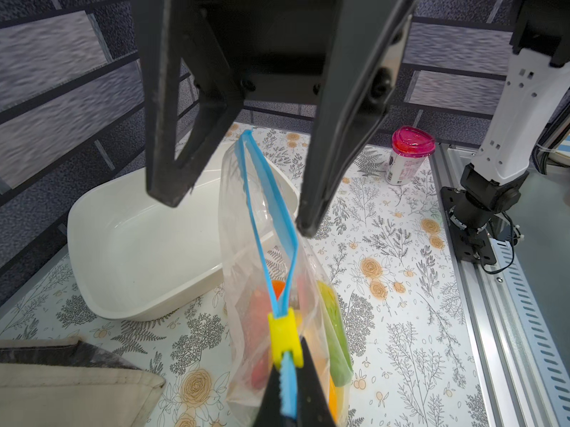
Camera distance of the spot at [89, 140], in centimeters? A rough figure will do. around 50 cm
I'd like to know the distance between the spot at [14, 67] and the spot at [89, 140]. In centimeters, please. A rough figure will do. around 15 cm
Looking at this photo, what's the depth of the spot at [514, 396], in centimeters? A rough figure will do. around 32 cm
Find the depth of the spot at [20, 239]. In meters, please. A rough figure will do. around 0.41 m
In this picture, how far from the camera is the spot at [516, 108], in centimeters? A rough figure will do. around 32 cm
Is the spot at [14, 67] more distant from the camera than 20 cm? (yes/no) yes
